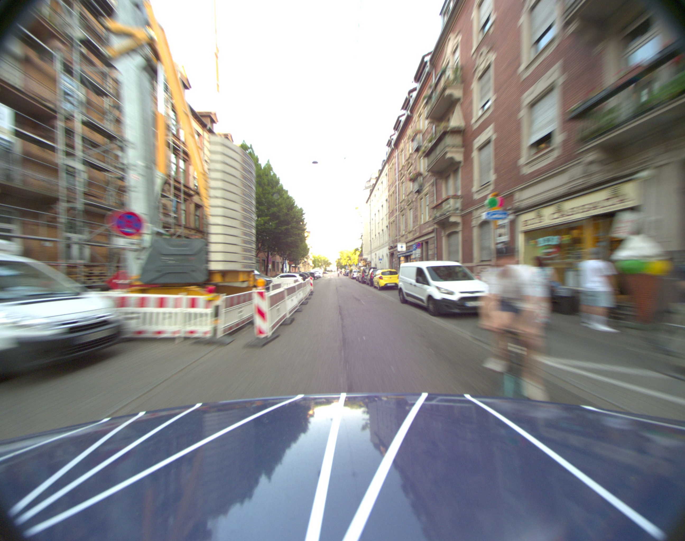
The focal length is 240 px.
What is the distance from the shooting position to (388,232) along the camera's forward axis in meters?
33.2

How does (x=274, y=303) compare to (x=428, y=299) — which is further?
(x=428, y=299)

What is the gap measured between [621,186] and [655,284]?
2.49 meters

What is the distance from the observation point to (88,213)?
40.9 ft

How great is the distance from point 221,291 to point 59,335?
5.87 metres

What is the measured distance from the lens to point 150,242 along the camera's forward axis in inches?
305

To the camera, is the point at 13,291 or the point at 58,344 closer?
the point at 58,344

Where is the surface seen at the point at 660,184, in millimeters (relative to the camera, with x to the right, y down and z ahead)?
(6820, -1906, 5174)

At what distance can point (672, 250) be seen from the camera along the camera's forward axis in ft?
16.5

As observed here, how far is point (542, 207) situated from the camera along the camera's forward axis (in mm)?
8080

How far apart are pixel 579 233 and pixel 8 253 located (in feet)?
61.4

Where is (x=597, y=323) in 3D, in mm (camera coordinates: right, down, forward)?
(5521, 1090, 5230)

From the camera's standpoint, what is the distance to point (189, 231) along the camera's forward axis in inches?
839

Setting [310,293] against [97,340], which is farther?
[310,293]

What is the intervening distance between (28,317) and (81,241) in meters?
11.0

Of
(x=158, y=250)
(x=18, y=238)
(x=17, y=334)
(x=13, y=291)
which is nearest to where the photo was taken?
(x=17, y=334)

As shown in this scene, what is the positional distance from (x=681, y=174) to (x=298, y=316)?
10.4 m

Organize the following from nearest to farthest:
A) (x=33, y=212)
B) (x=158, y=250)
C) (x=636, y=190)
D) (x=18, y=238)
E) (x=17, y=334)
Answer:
(x=17, y=334)
(x=636, y=190)
(x=158, y=250)
(x=18, y=238)
(x=33, y=212)

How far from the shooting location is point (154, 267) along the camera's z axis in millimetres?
7275

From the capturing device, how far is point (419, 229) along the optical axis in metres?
19.7

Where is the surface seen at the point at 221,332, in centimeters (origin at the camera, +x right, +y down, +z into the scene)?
(-286, 137, 561)

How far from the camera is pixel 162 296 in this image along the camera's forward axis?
26.0 feet

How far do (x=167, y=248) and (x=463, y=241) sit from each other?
13367 mm
